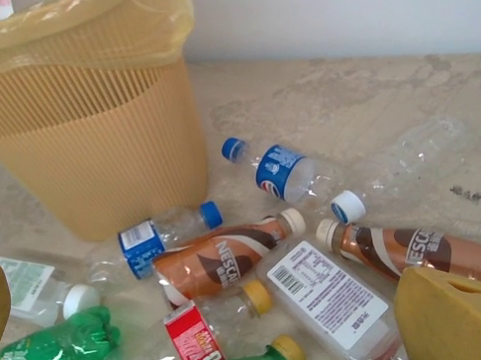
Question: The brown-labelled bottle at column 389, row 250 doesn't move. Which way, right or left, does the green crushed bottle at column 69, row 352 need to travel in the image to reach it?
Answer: right

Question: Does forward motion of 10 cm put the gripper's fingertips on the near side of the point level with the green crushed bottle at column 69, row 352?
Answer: yes

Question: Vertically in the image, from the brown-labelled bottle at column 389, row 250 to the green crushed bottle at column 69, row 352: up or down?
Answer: down

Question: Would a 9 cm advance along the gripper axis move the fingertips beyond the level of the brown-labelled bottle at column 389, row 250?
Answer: no

